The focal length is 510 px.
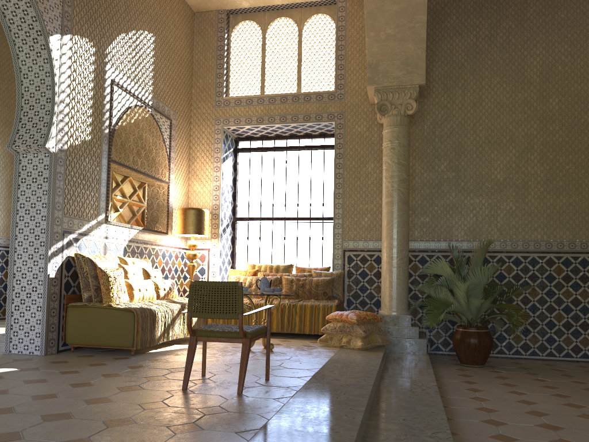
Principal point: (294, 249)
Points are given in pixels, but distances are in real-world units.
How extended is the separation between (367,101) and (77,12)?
250 inches

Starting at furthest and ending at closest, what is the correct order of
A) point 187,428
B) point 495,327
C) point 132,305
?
1. point 495,327
2. point 132,305
3. point 187,428

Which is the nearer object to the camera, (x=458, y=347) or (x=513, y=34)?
(x=458, y=347)

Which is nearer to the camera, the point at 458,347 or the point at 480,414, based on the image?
the point at 480,414

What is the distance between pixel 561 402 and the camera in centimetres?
701

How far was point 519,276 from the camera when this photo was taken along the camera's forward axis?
11.0 m

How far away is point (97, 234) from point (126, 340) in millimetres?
2246

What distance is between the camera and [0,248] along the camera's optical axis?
13.4 m

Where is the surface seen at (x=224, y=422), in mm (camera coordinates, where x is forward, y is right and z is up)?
(4399, -609, -1491)

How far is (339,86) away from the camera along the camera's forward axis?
12.1 m

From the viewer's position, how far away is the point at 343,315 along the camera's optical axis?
31.0ft

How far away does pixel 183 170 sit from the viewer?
1248 centimetres

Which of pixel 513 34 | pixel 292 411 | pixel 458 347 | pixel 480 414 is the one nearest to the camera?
pixel 292 411

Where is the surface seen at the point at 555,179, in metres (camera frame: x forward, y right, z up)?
(10.93, 5.61, 1.49)

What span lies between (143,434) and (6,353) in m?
5.00

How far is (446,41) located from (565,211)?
4623mm

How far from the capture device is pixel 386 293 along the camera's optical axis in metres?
10.7

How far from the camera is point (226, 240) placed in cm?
1298

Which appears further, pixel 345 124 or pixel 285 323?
pixel 345 124

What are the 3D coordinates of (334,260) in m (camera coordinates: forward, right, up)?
(11.86, 0.93, -0.25)

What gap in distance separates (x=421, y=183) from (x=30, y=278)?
8.09 meters

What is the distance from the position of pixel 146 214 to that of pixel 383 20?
21.0ft

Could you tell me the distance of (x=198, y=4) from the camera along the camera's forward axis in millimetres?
12624
